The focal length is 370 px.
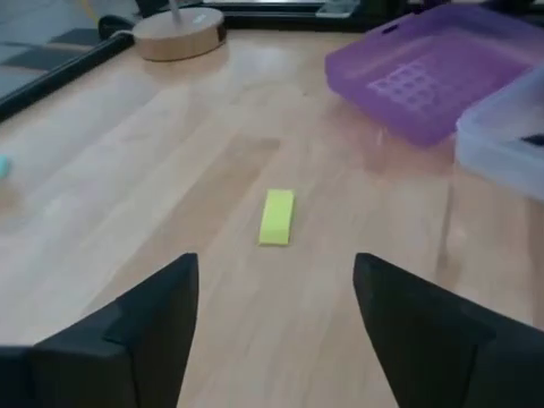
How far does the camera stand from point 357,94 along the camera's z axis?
0.345m

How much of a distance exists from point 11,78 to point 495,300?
3.679 m

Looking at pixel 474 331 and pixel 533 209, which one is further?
pixel 533 209

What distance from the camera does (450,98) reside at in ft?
1.166

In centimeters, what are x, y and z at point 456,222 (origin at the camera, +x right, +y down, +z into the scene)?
(12.2, 1.3, 25.3)

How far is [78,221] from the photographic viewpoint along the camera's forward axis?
0.281 metres

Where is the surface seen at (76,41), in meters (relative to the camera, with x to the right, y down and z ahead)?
(-1.916, -1.595, 3.454)

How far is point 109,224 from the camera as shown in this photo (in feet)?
0.902

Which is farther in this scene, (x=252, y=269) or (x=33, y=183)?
(x=33, y=183)

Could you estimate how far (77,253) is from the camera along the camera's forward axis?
0.838 ft

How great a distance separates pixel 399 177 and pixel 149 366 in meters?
0.260

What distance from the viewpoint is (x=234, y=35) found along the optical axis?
571 mm

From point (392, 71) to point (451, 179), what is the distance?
15.9 centimetres

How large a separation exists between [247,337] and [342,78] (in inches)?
10.03

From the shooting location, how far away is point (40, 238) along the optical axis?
26.9 centimetres

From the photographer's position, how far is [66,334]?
2.33 inches

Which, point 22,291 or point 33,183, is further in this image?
point 33,183

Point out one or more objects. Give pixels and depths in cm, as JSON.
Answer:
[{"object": "tiny yellow eraser", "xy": [278, 215], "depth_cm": 26.5}]
